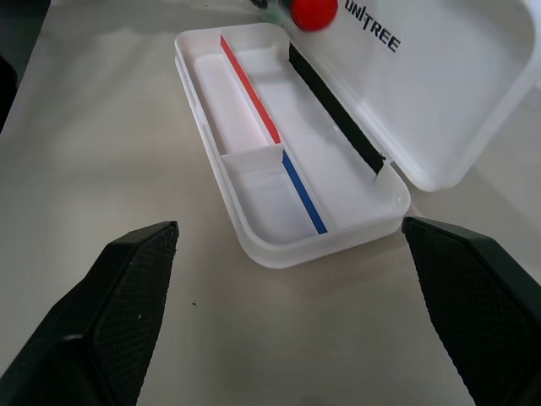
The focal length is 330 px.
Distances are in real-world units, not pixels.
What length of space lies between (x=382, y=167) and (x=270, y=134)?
6.7cm

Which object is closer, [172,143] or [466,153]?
[466,153]

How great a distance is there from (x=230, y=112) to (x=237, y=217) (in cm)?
9.5

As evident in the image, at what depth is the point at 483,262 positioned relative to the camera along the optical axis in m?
0.067

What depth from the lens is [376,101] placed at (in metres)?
0.180

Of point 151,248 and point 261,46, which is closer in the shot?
point 151,248

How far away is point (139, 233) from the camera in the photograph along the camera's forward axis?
8.7 cm

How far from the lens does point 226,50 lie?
24.9cm

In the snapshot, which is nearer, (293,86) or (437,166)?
(437,166)

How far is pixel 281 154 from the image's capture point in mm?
191

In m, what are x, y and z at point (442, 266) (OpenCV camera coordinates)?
(0.043, 0.015, 0.081)

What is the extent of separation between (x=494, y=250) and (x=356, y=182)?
121 millimetres

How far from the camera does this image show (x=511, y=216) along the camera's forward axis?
0.602 feet

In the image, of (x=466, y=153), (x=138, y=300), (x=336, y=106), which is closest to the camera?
(x=138, y=300)

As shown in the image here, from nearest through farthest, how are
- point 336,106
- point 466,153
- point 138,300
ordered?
point 138,300 → point 466,153 → point 336,106

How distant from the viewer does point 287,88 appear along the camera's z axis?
23.7 cm

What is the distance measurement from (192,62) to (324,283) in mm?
200

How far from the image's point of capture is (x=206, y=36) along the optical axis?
0.834ft

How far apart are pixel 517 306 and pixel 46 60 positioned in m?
0.328

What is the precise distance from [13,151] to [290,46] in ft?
0.657

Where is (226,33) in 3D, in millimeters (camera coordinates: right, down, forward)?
(-30, -131, 255)

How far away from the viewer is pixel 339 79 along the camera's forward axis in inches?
8.06

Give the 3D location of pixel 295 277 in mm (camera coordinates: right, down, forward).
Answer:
(13, 33, 152)
